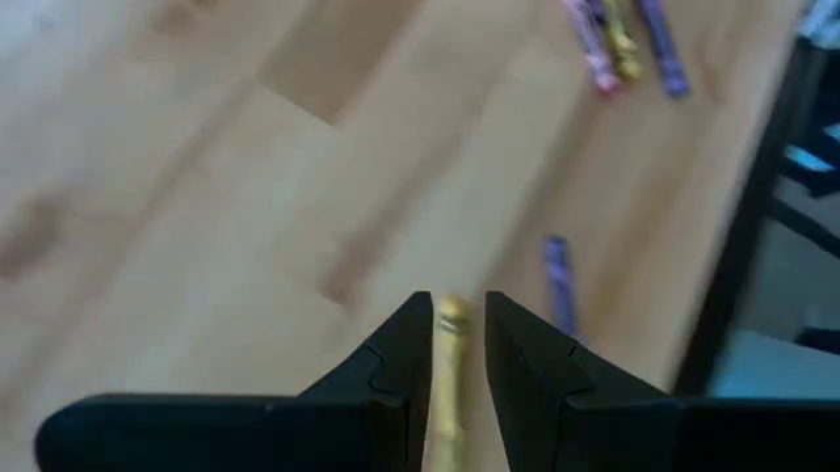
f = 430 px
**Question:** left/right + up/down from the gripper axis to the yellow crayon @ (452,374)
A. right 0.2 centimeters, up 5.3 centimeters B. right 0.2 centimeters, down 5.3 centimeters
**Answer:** B. right 0.2 centimeters, down 5.3 centimeters

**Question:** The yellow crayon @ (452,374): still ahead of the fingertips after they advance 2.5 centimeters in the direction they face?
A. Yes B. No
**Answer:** A. Yes

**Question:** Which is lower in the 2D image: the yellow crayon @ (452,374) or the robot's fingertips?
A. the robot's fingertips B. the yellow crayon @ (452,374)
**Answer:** B. the yellow crayon @ (452,374)

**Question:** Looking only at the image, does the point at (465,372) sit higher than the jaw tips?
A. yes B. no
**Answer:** B. no

